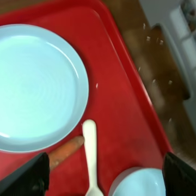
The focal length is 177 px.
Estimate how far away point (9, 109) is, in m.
0.261
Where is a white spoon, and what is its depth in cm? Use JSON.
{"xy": [90, 158], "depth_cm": 27.9}
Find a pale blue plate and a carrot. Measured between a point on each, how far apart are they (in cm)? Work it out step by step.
Pale blue plate: at (17, 86), depth ≈ 26.5 cm
Carrot: at (66, 151), depth ≈ 26.2 cm
Offset across the image ≈ 12.3 cm
Depth offset = 26.5 - 26.2 = 0.3 cm
Distance = √(offset across the image² + depth offset²) = √(12.3² + 0.3²) = 12.3 cm
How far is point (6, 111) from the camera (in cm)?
25.9
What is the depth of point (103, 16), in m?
0.304
